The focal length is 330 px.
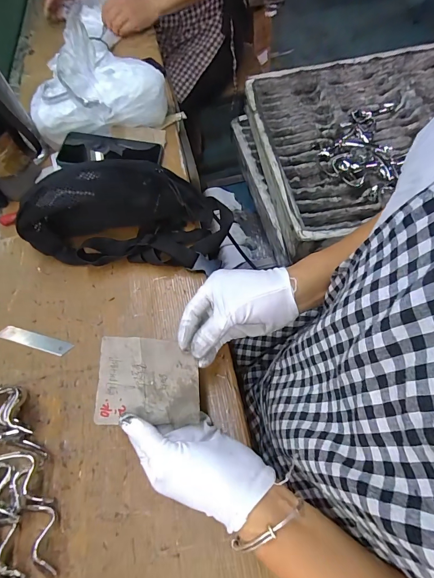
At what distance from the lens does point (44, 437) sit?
33.8 cm

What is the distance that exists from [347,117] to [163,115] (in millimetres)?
425

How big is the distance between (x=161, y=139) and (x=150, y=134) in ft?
0.065

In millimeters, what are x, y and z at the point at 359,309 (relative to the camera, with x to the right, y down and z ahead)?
(98, 15, 228)

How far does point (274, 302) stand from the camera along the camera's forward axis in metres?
0.318

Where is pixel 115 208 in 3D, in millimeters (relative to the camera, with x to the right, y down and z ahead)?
(-134, -106, 431)

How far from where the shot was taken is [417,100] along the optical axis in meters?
0.762

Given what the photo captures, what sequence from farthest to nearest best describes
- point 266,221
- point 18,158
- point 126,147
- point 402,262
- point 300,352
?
1. point 266,221
2. point 126,147
3. point 18,158
4. point 300,352
5. point 402,262

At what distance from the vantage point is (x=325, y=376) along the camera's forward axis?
27.4 cm

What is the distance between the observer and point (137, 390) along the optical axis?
30.0 cm

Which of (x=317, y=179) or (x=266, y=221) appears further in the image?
(x=266, y=221)

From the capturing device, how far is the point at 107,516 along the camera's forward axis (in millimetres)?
297

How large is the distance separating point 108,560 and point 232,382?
196 mm

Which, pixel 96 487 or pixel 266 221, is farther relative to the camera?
pixel 266 221

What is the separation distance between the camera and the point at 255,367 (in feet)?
1.542

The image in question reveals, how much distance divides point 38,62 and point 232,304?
842 millimetres

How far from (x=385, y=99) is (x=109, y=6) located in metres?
0.702

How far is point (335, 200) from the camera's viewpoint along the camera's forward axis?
2.116 ft

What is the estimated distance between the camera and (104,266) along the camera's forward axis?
45.0cm

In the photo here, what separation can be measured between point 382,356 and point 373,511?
0.087 meters

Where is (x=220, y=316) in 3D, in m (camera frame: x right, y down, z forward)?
(0.003, 0.027, 0.319)

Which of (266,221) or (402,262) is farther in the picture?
(266,221)

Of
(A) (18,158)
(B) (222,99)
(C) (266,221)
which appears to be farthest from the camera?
(B) (222,99)
